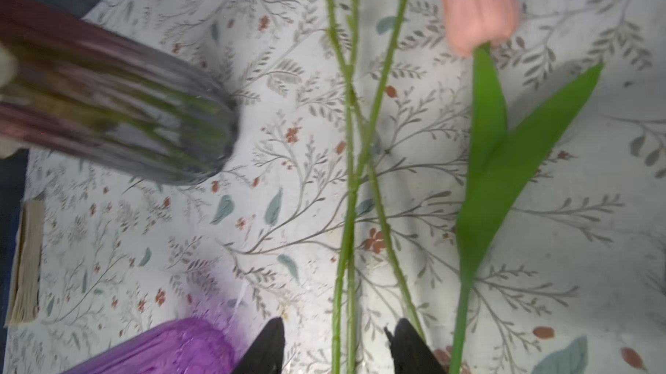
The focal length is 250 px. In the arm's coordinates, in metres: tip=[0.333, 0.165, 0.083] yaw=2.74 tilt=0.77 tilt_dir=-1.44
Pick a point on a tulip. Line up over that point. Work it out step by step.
Tulip: pixel (482, 17)
Going straight down, the gripper lands at: (386, 294)
Error right in the picture ≈ 0.064 m
Error up in the picture ≈ 0.135 m
Picture right, in the arm's axes = (cos(yaw), sin(yaw)) = (cos(2.74), sin(2.74)) = (-0.920, 0.391)
Picture up, in the arm's axes = (-sin(yaw), cos(yaw)) = (-0.391, -0.920)
Move = error right × picture right + error up × picture up = 0.064 × (-0.920, 0.391) + 0.135 × (-0.391, -0.920) = (-0.112, -0.099) m
New position = tip + move = (0.333, 0.165) + (-0.112, -0.099) = (0.221, 0.066) m
Length of the move = √((-0.112)² + (-0.099)²) = 0.149 m
Lined up to begin with (within 0.02 m)? 0.149 ≥ 0.02, so no
